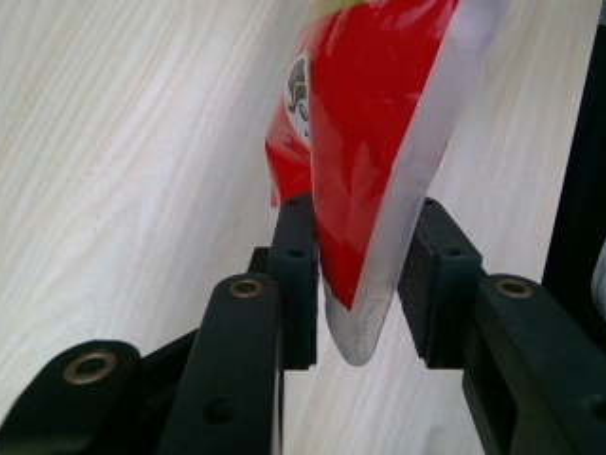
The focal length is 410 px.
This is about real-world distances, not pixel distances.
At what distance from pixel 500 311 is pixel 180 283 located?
0.192 meters

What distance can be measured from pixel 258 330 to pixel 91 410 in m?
0.024

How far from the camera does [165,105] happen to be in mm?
257

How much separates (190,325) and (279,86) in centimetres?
15.4

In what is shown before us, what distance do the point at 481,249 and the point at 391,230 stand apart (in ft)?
0.605

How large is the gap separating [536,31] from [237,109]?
0.220 m

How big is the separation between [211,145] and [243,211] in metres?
0.046

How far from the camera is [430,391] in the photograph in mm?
220

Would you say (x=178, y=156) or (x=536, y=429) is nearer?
(x=536, y=429)

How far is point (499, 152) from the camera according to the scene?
0.257 meters

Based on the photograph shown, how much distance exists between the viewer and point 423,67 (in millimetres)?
63

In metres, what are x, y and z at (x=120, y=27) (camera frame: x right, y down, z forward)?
(-0.116, -0.128, 0.270)

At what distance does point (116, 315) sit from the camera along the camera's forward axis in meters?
0.225

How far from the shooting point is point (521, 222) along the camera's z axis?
245 mm

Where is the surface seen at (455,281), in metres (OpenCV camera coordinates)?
(0.031, 0.011, 0.082)

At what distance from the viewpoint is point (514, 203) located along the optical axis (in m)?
0.248

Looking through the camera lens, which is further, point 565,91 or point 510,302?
point 565,91

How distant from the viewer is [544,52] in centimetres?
27.8

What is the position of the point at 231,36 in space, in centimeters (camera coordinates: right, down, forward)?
(-4.6, -12.4, 27.1)

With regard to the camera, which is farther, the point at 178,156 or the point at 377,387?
the point at 178,156

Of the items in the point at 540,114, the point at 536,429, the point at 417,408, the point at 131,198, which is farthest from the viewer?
the point at 540,114

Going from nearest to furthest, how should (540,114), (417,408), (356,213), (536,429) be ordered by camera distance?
(536,429), (356,213), (417,408), (540,114)

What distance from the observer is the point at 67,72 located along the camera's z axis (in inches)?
10.25
